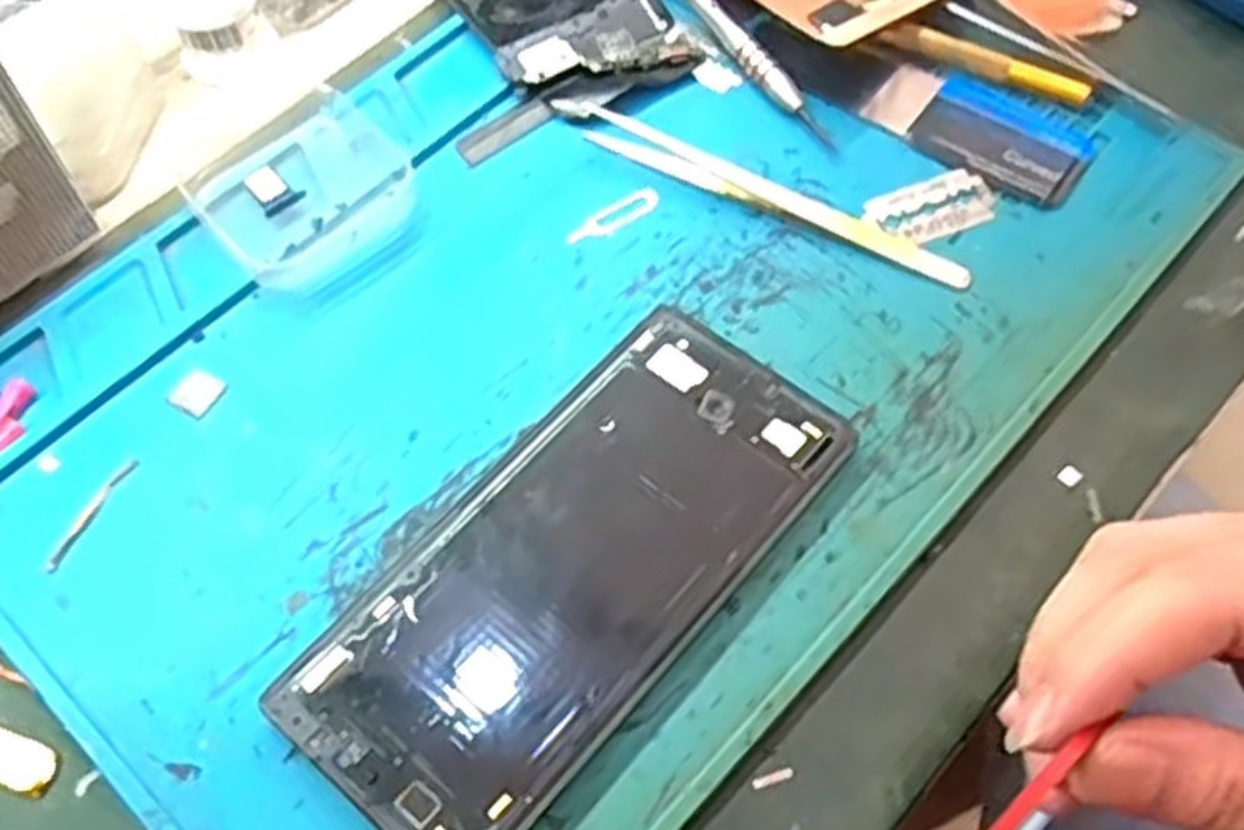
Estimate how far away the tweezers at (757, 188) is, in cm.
34.7
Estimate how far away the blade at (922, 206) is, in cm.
34.3
